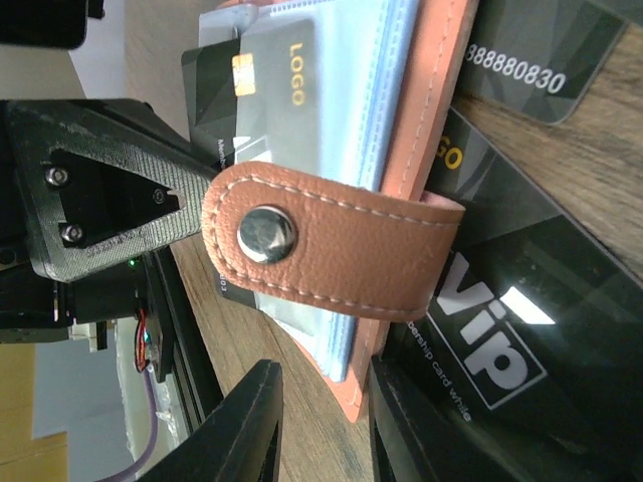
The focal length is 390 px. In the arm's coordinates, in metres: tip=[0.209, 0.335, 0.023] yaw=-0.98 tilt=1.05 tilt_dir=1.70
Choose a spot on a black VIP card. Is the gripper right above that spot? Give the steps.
Black VIP card: at (537, 52)
Where the gripper would land: (344, 377)
Offset right in the picture: about 0.044 m
Offset up in the picture: about 0.066 m
Picture right, in the arm's axes = (cos(yaw), sin(yaw)) = (cos(-0.98), sin(-0.98)) = (0.557, -0.830)
Picture up, in the arm's axes = (-sin(yaw), cos(yaw)) = (0.830, 0.557)
Move = offset right * picture right + offset up * picture up = 0.044 * (0.557, -0.830) + 0.066 * (0.830, 0.557) = (0.079, 0.000) m
Target = tip + move = (0.209, 0.335) + (0.079, 0.000) = (0.288, 0.335) m
Length of the move = sqrt(0.079^2 + 0.000^2) = 0.079 m
Lined up (within 0.02 m)? 0.079 >= 0.02, so no
